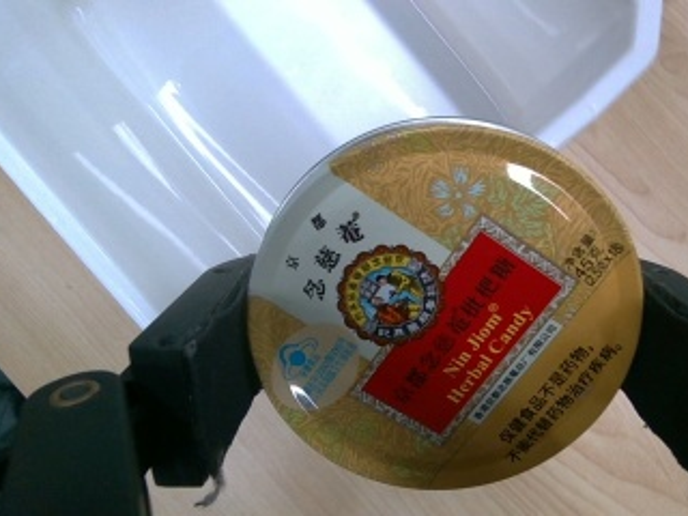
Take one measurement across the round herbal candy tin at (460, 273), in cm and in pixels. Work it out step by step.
Real size: about 6.0 cm
Edges: (360, 474), (528, 137)
Size in pixels = sqrt((528 - 360)^2 + (474 - 137)^2) = 377 px
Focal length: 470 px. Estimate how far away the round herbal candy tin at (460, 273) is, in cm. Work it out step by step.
Depth = focal length * real size / size in pixels = 470 * 6.0 / 377 = 7.5 cm
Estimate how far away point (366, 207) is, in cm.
6.5
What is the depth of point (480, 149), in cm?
6.3
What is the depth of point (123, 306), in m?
0.27
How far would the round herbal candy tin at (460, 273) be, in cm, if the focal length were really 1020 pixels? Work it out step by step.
Depth = focal length * real size / size in pixels = 1020 * 6.0 / 377 = 16.2 cm
